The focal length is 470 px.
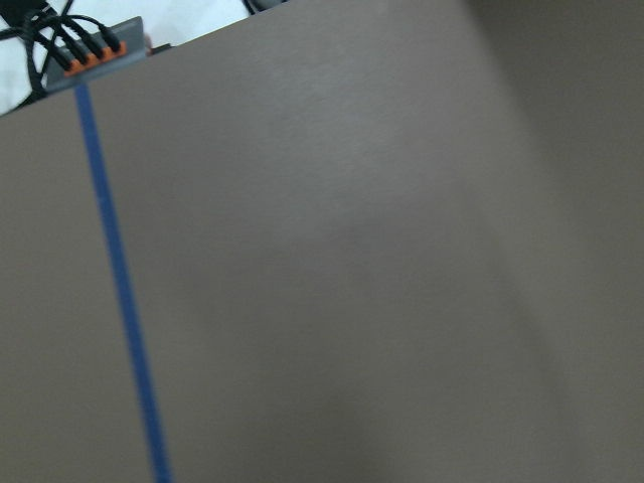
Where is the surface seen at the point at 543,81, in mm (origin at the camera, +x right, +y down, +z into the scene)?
(133, -96, 280)

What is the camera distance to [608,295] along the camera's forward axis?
25.2cm

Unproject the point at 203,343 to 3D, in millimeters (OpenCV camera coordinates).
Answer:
(-70, 61, 273)

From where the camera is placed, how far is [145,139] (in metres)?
0.30

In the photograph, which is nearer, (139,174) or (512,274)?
(512,274)

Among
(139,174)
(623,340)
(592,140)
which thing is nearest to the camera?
(623,340)

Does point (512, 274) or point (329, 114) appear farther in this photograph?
point (329, 114)

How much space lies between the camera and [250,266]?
27.9cm

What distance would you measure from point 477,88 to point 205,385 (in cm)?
24.0

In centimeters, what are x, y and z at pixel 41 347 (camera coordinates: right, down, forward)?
(-17.3, 6.6, 28.4)

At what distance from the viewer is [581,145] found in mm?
270

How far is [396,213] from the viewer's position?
0.901 ft

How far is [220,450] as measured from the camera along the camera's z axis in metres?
0.26

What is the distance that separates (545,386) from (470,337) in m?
0.04

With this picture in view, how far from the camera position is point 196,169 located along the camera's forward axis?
295mm

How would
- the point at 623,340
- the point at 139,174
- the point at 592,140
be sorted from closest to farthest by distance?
the point at 623,340 → the point at 592,140 → the point at 139,174

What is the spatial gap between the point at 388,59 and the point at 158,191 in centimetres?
16.8

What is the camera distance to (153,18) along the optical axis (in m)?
0.43

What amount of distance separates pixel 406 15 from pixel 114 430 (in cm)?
31.0

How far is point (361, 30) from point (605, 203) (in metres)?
0.18

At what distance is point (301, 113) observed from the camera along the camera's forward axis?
294 millimetres

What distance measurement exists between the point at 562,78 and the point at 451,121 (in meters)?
0.07

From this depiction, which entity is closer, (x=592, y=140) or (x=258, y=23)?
(x=592, y=140)
